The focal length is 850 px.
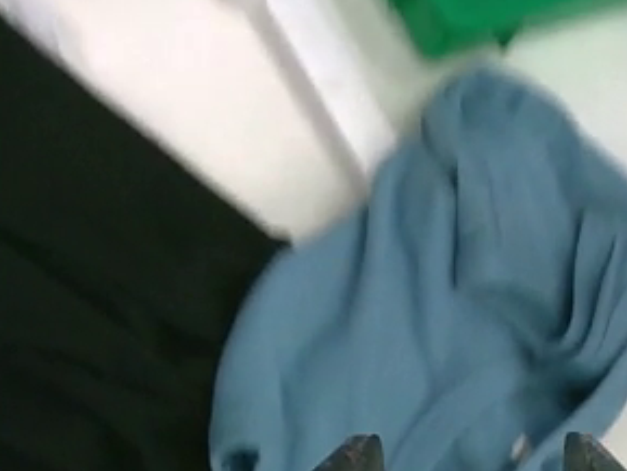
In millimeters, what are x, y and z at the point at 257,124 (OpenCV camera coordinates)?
(-29, -59, 487)

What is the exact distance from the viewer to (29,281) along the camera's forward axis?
37.3cm

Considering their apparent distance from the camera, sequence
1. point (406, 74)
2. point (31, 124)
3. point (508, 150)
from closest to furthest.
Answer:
1. point (31, 124)
2. point (508, 150)
3. point (406, 74)

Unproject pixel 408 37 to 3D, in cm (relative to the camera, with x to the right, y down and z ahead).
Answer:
(5.9, -11.8, 52.9)

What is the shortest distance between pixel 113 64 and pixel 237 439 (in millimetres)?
224

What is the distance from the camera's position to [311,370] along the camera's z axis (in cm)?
40.2

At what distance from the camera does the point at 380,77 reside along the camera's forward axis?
516mm

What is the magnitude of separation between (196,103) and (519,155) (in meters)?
0.176

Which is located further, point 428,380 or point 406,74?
point 406,74

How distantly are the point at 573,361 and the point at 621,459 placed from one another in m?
0.082

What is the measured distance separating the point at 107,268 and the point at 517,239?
0.656 feet

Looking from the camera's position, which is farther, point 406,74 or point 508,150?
point 406,74

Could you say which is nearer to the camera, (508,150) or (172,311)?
(172,311)

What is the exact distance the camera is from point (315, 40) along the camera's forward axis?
49.3 centimetres

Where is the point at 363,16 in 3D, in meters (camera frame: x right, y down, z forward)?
(0.032, -0.130, 0.530)

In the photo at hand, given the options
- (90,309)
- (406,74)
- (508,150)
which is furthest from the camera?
(406,74)

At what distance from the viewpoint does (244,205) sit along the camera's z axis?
18.40 inches

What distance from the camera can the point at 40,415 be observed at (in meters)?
0.354

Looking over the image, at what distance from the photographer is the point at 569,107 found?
54.0cm

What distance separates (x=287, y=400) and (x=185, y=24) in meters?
0.224

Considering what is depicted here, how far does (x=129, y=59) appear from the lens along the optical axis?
1.591 ft

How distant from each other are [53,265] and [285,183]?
0.139 metres

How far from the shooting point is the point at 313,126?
0.492 metres
